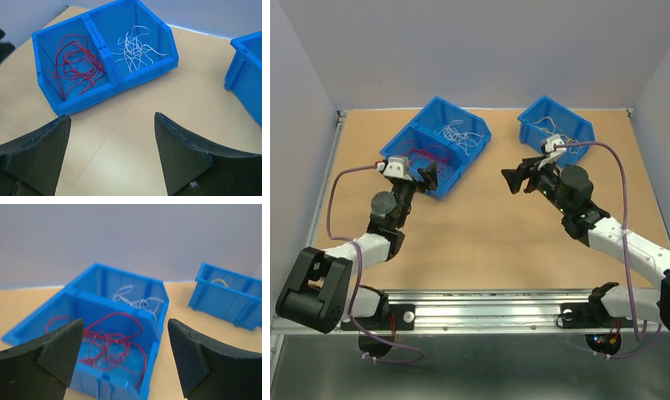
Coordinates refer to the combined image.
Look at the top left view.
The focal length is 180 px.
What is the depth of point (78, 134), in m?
0.400
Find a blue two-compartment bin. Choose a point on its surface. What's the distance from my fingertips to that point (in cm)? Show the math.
Where the fingertips would meet: at (111, 117), depth: about 14.9 cm
Blue two-compartment bin: at (146, 75), depth: about 41.1 cm
Forward = object depth - fingertip depth = 41.1 - 14.9 = 26.2 cm
Right of the fingertips: about 7.1 cm
Down from the fingertips: about -6.3 cm
Distance = sqrt(forward^2 + right^2 + down^2) = sqrt(26.2^2 + 7.1^2 + (-6.3)^2) = 27.9 cm
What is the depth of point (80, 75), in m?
0.494
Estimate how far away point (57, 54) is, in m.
0.511
